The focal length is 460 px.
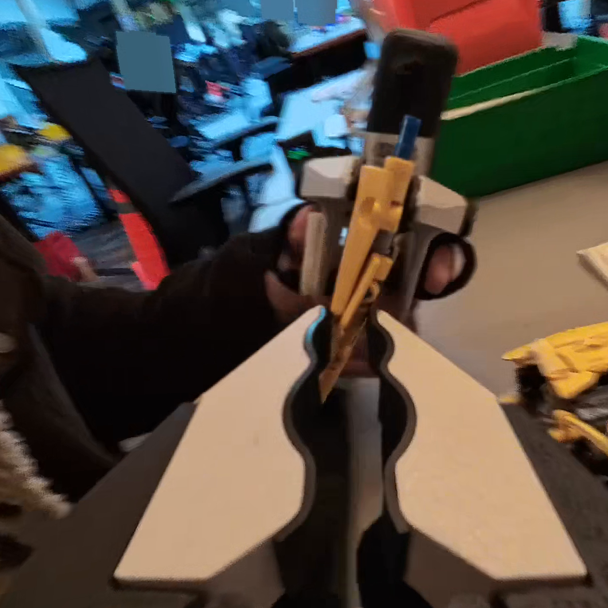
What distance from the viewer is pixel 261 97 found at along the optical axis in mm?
3979

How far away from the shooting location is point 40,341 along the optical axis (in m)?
0.331

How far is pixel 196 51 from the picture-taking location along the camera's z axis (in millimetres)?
5314

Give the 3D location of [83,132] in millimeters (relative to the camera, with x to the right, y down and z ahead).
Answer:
(-447, -340, 1092)

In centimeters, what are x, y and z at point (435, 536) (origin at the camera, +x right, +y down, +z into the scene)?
(2.0, 3.5, 6.3)

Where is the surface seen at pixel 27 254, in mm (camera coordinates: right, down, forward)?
(-191, -28, 361)

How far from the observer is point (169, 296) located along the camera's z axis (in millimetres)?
351

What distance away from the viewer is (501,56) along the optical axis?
996 mm

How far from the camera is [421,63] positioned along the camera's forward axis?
26.5 centimetres

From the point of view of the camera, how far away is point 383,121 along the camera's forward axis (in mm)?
282

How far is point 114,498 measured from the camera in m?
0.075

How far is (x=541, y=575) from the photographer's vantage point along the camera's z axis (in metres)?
0.056
